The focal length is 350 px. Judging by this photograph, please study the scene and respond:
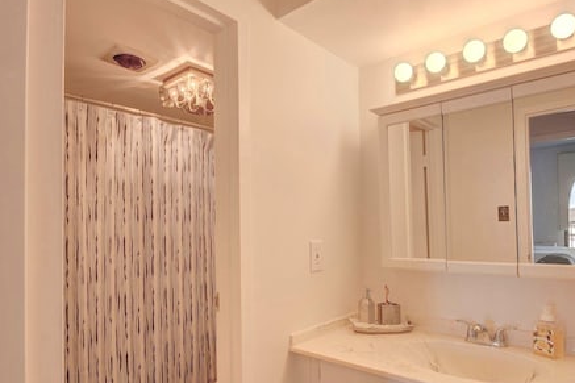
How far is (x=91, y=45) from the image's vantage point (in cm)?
179

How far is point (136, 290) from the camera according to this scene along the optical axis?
211cm

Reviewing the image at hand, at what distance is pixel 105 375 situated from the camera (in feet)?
6.41

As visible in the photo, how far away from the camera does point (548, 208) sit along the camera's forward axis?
3.62 feet

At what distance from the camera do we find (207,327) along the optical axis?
8.15 feet

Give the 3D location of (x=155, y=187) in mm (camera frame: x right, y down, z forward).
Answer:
(-796, -22, 2260)

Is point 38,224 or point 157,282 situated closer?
point 38,224

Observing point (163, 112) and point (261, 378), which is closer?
point (261, 378)

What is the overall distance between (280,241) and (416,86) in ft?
2.99

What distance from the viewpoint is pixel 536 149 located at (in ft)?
3.73

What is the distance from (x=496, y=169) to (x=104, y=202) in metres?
1.95

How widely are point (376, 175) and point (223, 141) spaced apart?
0.78 m

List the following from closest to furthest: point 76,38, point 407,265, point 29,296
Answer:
point 29,296 → point 407,265 → point 76,38

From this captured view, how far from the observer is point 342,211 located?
1605 mm

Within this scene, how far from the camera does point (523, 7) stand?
1.22 metres

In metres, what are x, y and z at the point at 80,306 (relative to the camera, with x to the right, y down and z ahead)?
(-1.04, 0.59, 1.89)

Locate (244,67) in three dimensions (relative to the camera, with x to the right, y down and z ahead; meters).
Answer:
(-0.14, -0.43, 1.24)

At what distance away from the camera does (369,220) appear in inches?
66.0

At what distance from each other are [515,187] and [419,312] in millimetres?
666

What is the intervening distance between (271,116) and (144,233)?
1.28 metres

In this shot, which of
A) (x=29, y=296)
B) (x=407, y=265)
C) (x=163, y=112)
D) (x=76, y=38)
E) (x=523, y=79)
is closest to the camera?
(x=29, y=296)

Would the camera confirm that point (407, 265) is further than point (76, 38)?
No

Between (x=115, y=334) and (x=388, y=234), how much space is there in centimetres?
159
